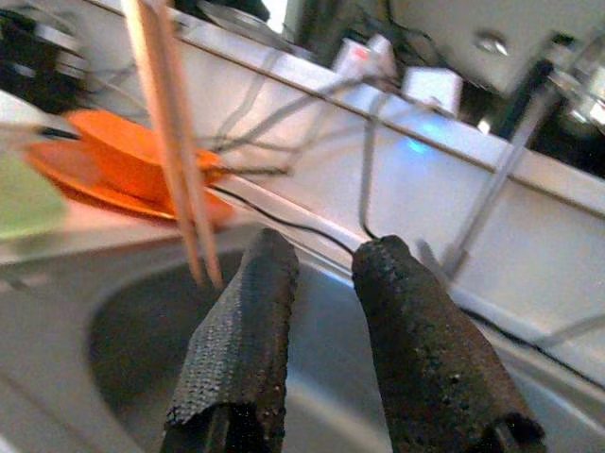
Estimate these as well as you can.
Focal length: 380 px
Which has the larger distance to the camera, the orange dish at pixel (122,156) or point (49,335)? the orange dish at pixel (122,156)
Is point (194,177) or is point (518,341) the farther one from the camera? point (518,341)
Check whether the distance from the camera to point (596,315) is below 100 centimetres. yes
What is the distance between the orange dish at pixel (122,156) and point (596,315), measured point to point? 59.0 centimetres
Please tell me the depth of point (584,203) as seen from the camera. 45.1 centimetres
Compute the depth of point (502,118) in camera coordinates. 56.1 centimetres
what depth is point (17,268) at 21.9 centimetres
